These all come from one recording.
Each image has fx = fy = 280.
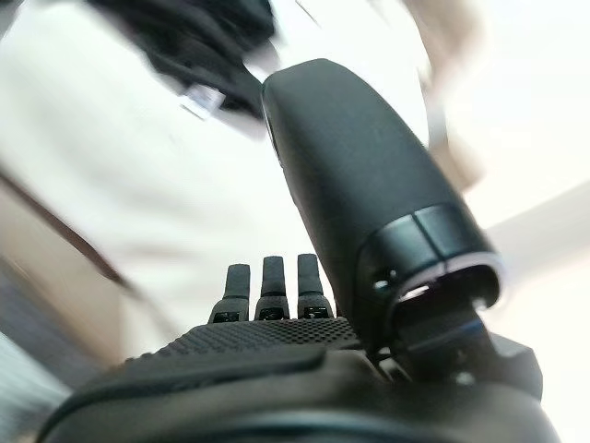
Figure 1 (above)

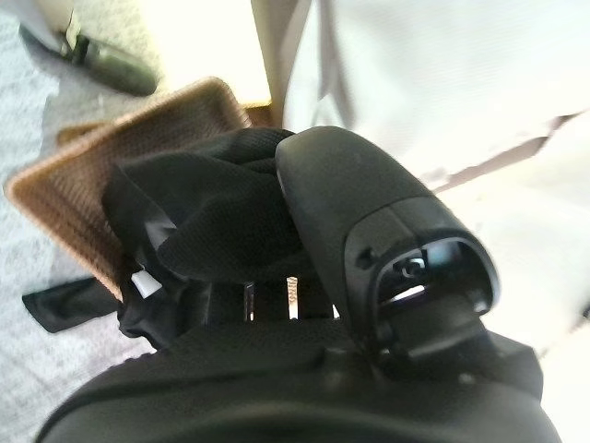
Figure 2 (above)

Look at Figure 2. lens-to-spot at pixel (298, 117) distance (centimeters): 52.8
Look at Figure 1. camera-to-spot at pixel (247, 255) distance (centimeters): 49.5
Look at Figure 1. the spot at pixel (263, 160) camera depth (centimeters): 51.9
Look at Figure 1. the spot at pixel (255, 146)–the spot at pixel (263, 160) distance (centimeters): 3.0
